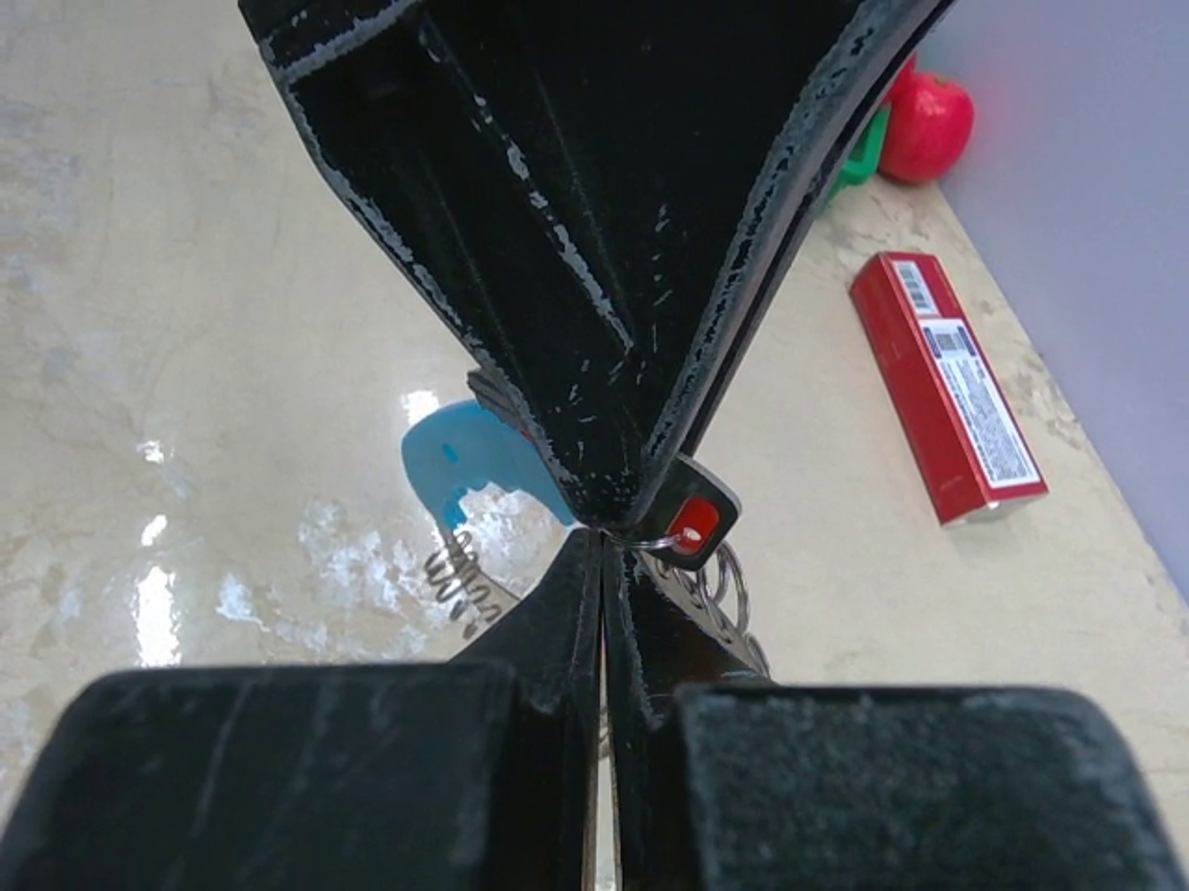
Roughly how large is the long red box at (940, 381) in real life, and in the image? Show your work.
Actual span ≈ 18.9 cm
Endpoints: (884, 253), (998, 513)
Span in pixels = √((998 − 884)² + (513 − 253)²) = 284 px
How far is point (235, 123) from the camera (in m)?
0.47
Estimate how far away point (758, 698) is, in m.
0.03
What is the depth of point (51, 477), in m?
0.35
